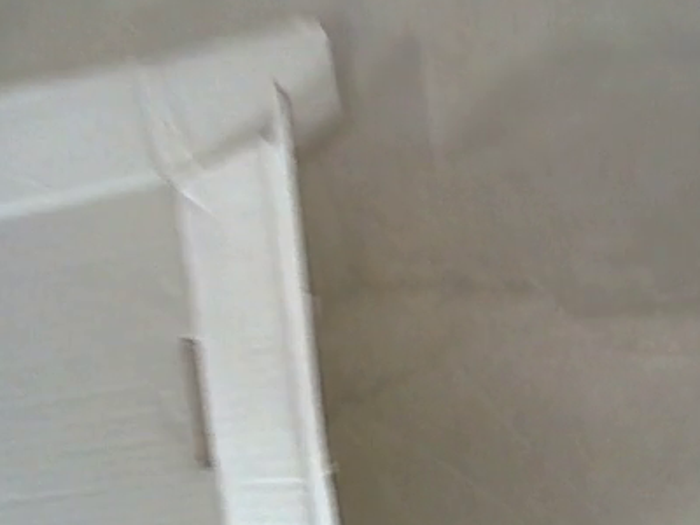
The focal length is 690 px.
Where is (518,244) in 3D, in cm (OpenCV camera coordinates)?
(5.0, -0.5, 20.4)

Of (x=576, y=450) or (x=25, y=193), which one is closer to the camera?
(x=576, y=450)

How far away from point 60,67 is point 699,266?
213 mm

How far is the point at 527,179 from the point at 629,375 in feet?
0.213

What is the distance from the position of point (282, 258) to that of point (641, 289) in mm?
108

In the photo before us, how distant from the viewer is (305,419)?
8.14 inches

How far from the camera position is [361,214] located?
214 millimetres

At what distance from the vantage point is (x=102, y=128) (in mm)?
233

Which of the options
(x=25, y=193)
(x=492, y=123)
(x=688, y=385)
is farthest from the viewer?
(x=25, y=193)

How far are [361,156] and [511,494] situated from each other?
11.1 centimetres

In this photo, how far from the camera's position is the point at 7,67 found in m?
0.242

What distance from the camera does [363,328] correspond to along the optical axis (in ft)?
0.685

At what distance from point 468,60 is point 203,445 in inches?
5.67

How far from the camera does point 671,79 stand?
204mm

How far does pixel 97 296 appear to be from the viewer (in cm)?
22.5

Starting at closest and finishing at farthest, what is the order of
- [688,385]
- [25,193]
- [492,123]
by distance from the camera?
[688,385], [492,123], [25,193]

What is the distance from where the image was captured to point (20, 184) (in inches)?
9.27

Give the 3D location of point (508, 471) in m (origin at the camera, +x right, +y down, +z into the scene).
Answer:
(0.046, 0.061, 0.195)

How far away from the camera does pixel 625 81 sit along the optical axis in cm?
20.6

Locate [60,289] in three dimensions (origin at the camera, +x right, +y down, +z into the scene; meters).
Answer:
(-0.094, 0.009, 0.227)

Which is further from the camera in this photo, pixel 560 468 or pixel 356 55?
pixel 356 55

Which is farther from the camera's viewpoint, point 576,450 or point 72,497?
point 72,497

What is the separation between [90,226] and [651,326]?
178 millimetres
